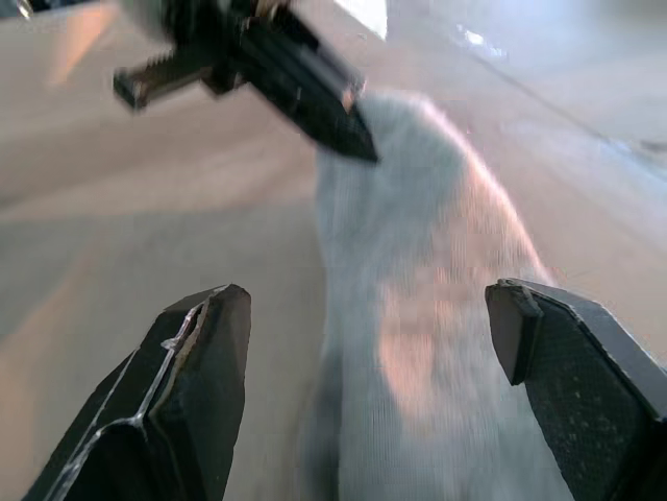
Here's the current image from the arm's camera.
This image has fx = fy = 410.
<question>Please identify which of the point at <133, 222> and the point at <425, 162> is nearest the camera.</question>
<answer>It's the point at <425, 162>.</answer>
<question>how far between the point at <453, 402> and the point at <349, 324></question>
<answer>roughly 40 mm</answer>
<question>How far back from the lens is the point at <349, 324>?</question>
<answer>Depth: 134 mm.</answer>
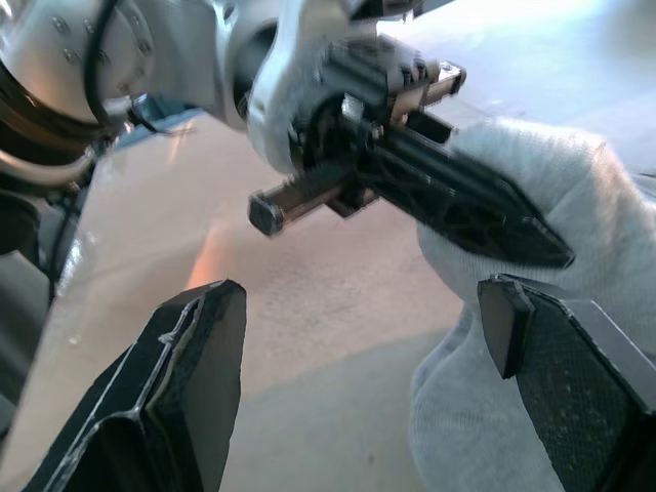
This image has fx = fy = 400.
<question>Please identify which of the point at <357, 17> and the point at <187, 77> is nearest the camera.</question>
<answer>It's the point at <357, 17>.</answer>
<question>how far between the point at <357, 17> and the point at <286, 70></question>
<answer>roughly 32 mm</answer>
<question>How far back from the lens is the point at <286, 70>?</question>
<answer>Depth: 138 mm.</answer>
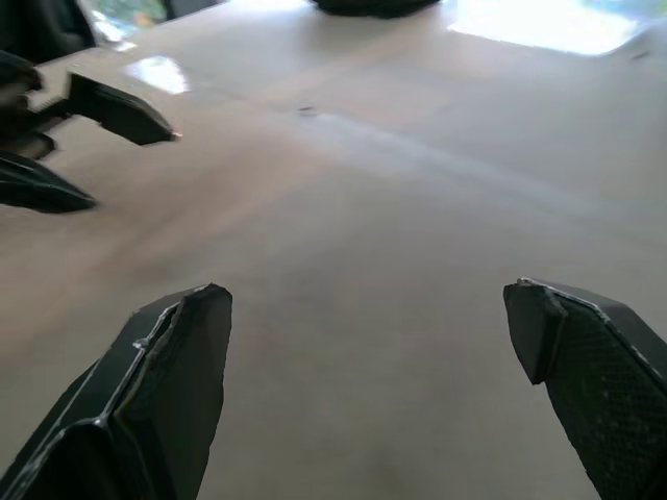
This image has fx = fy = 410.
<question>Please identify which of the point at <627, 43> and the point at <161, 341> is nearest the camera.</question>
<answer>It's the point at <161, 341>.</answer>
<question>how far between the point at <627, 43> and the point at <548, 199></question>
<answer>roughly 259 mm</answer>
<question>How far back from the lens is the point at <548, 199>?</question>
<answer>Depth: 231 mm.</answer>
